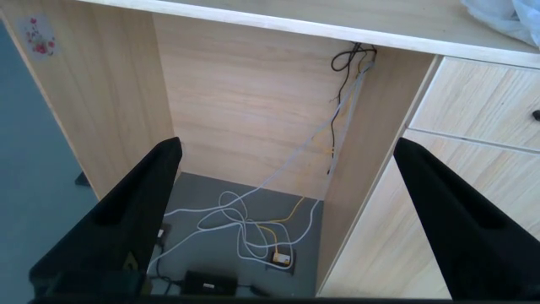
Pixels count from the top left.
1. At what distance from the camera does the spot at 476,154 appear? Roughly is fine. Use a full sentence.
In this image, the depth of the spot at 476,154 is roughly 49 centimetres.
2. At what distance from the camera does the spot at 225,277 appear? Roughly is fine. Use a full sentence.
In this image, the depth of the spot at 225,277 is roughly 107 centimetres.
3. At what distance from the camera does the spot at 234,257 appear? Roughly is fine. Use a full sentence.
In this image, the depth of the spot at 234,257 is roughly 112 centimetres.
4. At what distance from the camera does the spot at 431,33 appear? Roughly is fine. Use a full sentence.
In this image, the depth of the spot at 431,33 is roughly 40 centimetres.
